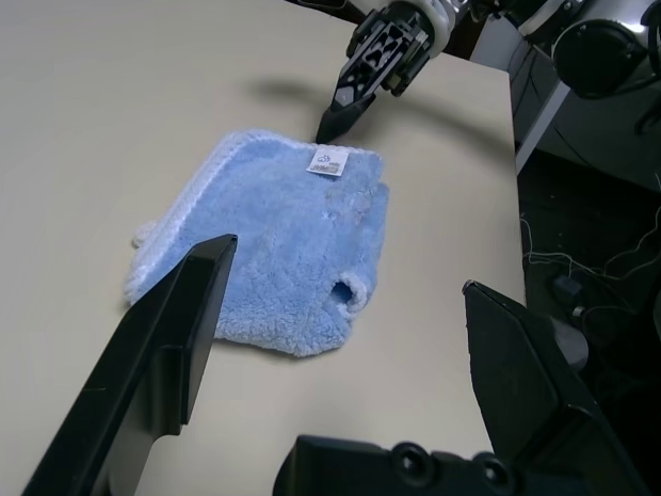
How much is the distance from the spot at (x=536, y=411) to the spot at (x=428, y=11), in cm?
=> 31.7cm
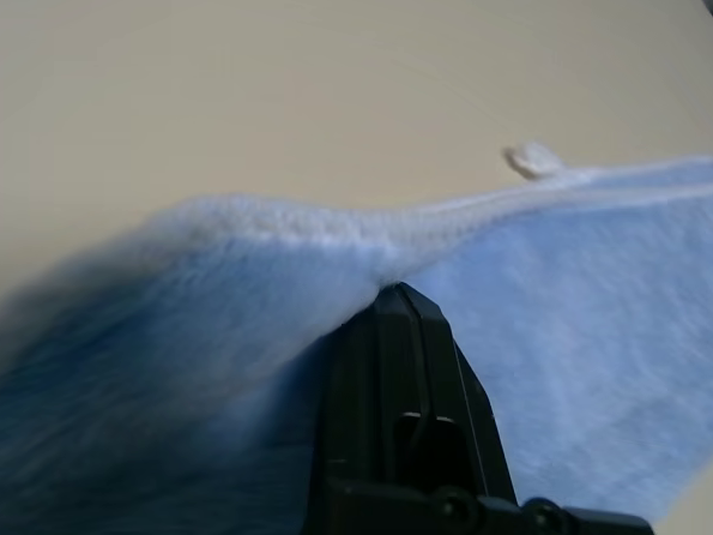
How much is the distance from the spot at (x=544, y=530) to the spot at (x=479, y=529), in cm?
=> 1.1cm
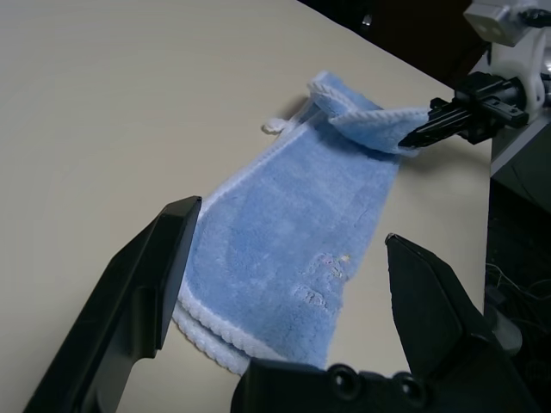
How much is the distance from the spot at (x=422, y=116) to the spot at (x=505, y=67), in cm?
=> 10.0cm
